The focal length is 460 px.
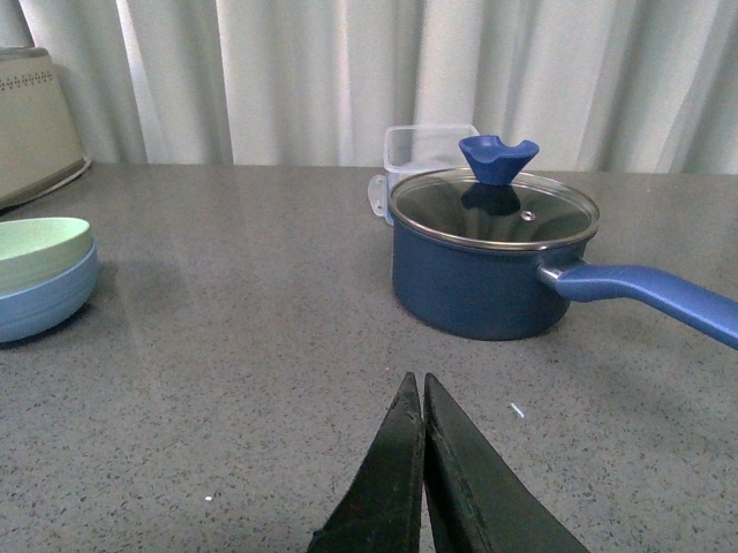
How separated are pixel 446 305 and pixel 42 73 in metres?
0.69

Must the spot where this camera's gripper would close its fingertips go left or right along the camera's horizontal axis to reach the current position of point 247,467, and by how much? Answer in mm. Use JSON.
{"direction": "left", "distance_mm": 80}

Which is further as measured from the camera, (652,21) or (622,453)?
(652,21)

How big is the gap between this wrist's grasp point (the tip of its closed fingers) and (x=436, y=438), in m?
0.02

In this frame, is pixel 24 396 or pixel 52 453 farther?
pixel 24 396

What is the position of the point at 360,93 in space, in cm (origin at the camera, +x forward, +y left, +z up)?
(71.6, 1.4, 29.5)

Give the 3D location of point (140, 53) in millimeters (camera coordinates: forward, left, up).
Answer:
(695, 351, 350)

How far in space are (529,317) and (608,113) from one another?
534 mm

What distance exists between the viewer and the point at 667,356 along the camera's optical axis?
35.4cm

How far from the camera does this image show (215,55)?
2.376ft

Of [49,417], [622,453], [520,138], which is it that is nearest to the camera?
[622,453]

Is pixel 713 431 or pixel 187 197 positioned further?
pixel 187 197

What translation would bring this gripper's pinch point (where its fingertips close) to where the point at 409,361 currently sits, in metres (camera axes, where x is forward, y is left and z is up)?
(0.249, -0.023, -0.038)

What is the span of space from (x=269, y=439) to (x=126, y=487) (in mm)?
82

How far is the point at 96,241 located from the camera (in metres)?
0.53

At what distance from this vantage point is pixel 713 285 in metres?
0.45

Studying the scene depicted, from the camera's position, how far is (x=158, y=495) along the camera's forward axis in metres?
0.25

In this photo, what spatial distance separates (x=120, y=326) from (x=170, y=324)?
41 mm

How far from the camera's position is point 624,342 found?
1.212ft

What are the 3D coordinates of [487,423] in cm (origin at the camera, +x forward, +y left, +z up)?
(29.7, -7.6, -9.2)

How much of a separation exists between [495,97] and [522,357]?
512mm

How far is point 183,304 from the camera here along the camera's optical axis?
1.366ft

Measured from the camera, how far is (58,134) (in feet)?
2.28

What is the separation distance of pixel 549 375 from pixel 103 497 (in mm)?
297

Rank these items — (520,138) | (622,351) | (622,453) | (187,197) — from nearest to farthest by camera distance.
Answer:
(622,453) → (622,351) → (187,197) → (520,138)

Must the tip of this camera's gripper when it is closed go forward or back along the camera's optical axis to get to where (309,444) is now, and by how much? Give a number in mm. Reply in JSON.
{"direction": "forward", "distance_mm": 182}

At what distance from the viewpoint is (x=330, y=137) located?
0.77 m
